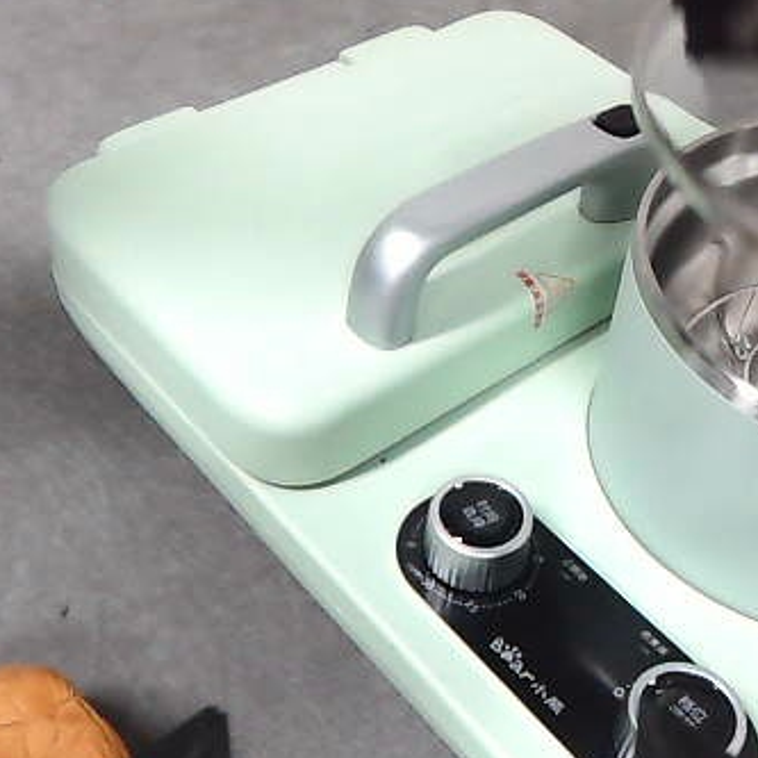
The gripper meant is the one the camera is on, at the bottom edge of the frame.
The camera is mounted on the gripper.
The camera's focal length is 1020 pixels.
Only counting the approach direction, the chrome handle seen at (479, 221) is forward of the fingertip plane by 23.7 centimetres.
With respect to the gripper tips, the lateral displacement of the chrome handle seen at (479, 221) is 1.5 centimetres to the right.
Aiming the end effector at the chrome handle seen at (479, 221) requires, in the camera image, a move up.
